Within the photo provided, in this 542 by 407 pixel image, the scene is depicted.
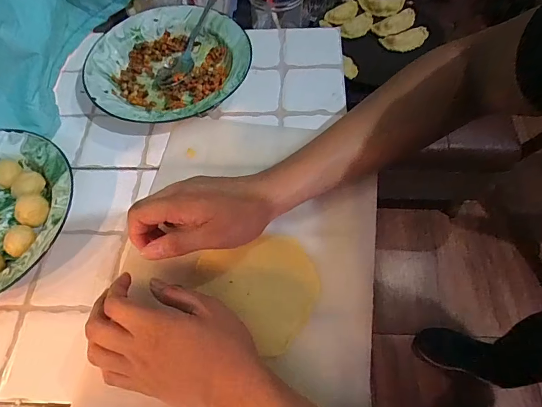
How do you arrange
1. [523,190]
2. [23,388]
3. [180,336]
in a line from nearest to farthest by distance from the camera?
[180,336], [23,388], [523,190]

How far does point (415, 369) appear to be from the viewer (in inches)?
45.96

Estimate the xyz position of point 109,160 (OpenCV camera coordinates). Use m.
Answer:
(-0.197, -0.052, 0.458)

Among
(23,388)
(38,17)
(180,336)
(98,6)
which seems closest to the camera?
(180,336)

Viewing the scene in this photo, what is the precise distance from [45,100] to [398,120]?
422 millimetres

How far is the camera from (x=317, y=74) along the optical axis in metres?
0.516

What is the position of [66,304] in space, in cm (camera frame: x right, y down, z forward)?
(-20.4, 10.0, 37.5)

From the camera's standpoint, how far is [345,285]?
36.9cm

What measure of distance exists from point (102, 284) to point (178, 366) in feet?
0.474

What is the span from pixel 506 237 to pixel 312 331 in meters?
1.318

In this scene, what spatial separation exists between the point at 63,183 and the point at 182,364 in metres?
0.247

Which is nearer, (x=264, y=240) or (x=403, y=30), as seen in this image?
(x=264, y=240)

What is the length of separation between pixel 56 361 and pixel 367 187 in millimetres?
349

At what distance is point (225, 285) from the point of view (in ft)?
1.218

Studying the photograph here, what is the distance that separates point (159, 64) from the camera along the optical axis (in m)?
0.523

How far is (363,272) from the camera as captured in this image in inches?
14.69

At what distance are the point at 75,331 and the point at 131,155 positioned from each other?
208 millimetres

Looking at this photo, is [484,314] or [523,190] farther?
[523,190]

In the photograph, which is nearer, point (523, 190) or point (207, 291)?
point (207, 291)

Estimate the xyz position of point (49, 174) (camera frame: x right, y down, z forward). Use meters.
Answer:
(-0.250, -0.032, 0.426)

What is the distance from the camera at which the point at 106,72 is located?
19.65 inches

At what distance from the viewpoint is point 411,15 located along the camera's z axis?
787 millimetres

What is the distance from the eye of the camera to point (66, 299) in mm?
377
